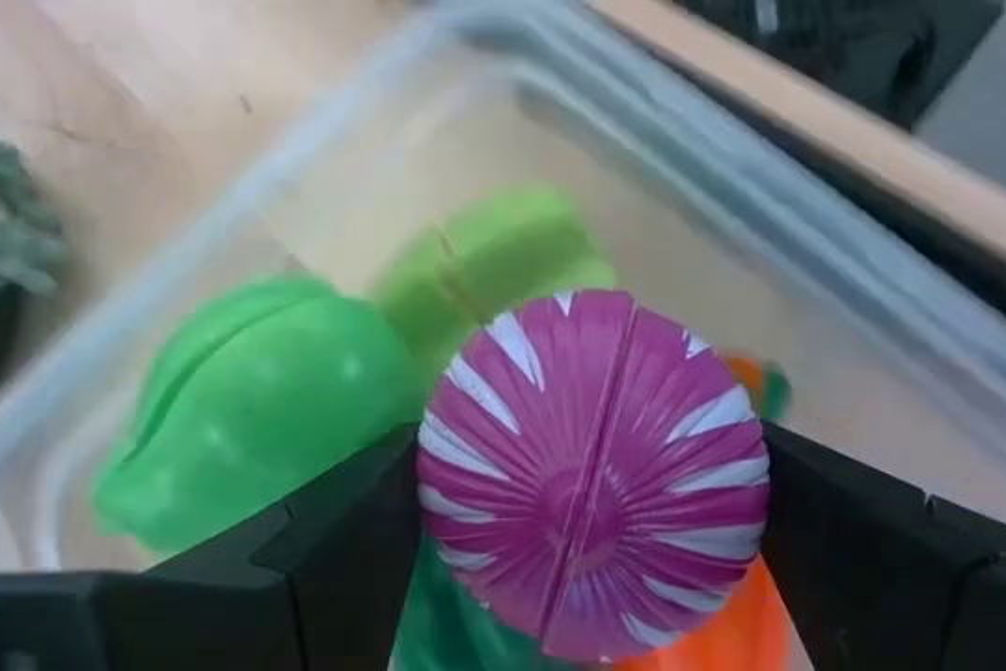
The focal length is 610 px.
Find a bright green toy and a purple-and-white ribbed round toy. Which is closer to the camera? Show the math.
Bright green toy: pixel (254, 420), depth ≈ 10.5 cm
Purple-and-white ribbed round toy: pixel (593, 474), depth ≈ 8.4 cm
Compare the depths: 8.4 < 10.5
Closer to the camera: purple-and-white ribbed round toy
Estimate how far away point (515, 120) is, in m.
0.195
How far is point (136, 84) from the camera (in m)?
0.242
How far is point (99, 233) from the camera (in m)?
0.226
